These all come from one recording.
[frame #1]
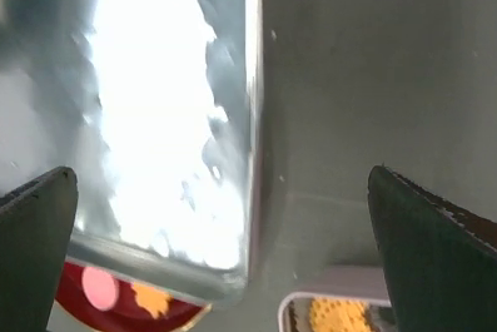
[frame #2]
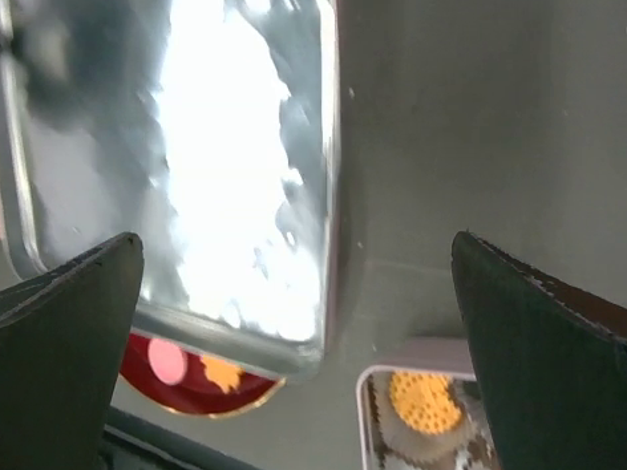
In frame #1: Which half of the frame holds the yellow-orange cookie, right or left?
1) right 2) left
2) left

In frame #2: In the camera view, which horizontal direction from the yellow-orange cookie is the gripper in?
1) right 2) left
1) right

